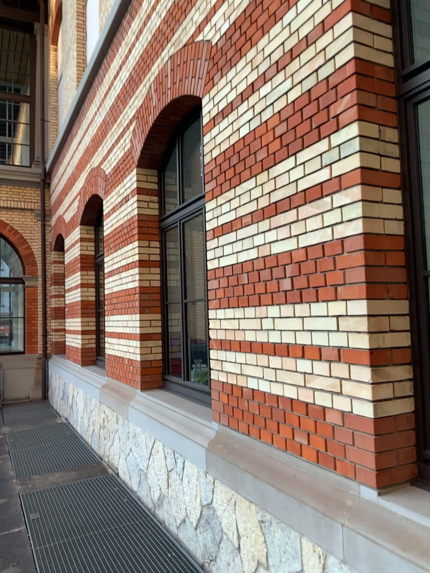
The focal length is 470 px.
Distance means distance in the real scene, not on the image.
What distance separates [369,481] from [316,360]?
0.57 m

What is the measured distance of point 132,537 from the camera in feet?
11.5

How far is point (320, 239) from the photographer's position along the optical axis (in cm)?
229

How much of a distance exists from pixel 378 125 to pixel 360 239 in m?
0.52

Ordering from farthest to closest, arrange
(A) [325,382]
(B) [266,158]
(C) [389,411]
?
(B) [266,158] → (A) [325,382] → (C) [389,411]

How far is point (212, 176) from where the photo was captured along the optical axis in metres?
3.32

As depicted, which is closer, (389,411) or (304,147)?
(389,411)

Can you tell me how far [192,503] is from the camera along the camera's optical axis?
3.37 meters

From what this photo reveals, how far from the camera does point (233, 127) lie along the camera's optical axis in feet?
10.0

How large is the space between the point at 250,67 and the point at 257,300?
140 cm

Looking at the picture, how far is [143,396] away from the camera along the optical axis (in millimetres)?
4543

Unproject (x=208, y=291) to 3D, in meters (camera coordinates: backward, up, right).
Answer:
(-3.37, -0.08, -0.04)

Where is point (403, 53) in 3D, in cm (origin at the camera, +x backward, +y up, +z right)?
(-217, 103, 86)

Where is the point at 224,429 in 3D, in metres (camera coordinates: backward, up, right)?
(-3.07, -0.97, 0.06)

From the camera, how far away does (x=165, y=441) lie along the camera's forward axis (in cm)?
386

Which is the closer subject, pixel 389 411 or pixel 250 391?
pixel 389 411

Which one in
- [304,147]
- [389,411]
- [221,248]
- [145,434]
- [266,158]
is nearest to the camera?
[389,411]

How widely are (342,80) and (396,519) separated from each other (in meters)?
1.85

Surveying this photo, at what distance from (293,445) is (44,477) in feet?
11.5

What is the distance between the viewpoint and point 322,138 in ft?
7.45

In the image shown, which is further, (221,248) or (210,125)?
(210,125)

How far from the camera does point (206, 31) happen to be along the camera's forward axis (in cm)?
344

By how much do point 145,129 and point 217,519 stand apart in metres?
3.52
